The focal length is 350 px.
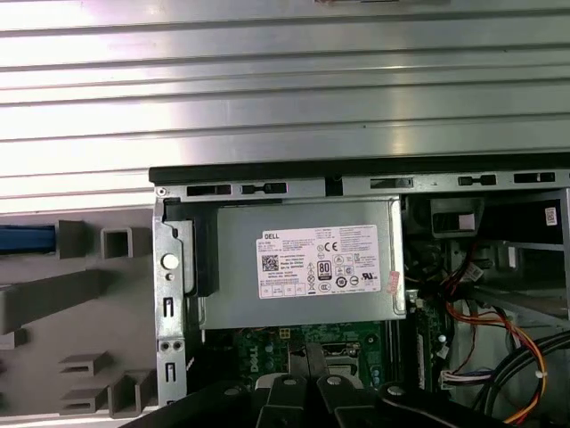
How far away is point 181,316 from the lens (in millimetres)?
205

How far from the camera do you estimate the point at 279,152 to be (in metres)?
0.385

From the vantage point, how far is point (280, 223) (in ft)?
0.731

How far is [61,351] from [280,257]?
297mm

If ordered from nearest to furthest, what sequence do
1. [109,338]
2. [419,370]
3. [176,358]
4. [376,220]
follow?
[176,358] < [376,220] < [419,370] < [109,338]

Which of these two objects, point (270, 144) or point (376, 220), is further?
point (270, 144)

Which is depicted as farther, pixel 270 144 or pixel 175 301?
pixel 270 144

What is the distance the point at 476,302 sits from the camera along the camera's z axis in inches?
13.55

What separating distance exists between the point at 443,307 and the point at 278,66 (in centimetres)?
30.6

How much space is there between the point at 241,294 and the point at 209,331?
0.033 meters

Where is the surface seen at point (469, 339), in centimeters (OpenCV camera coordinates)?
(18.9, 12.4, 35.7)

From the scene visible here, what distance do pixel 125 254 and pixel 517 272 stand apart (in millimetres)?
411

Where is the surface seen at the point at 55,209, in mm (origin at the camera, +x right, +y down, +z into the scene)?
(-248, -10, 377)

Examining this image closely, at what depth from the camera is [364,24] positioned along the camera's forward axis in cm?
39.2

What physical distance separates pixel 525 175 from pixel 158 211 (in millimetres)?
228

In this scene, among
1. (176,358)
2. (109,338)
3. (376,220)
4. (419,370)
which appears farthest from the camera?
(109,338)

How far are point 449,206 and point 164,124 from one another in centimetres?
30.0

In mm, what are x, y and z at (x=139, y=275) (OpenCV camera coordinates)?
(-155, 61, 372)

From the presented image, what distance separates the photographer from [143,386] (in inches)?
13.56

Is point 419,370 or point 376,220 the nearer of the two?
point 376,220

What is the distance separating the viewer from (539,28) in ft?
1.297

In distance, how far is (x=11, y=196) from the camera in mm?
376

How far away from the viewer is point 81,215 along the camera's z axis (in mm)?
374
